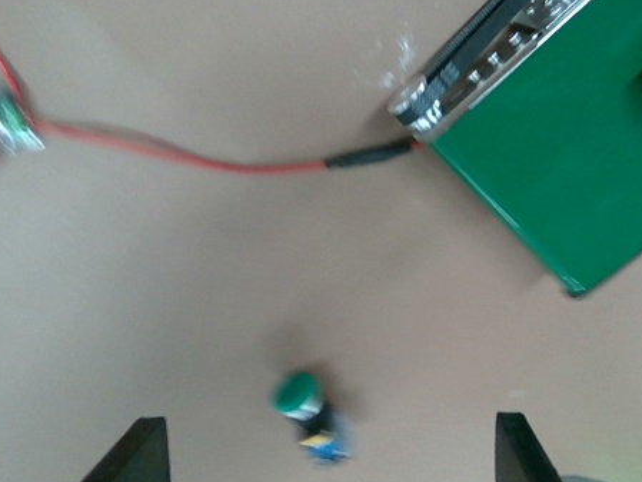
[request] Range to the green button seen at (x=306, y=409)?
A: 0.44 m
B: 0.24 m
[reply] A: 0.44 m
[request] Looking at this photo, what's the depth of point (x=615, y=252)?
A: 0.23 m
B: 0.33 m
[reply] B: 0.33 m
[request] Compute the norm of the vector from point (x=336, y=146) to the green button seen at (x=306, y=409).
A: 0.21 m
B: 1.97 m
C: 0.44 m
D: 0.93 m
[reply] A: 0.21 m
[request] How much is the distance from point (x=621, y=265) to point (x=615, y=252)? Round it.
[reply] 0.01 m.
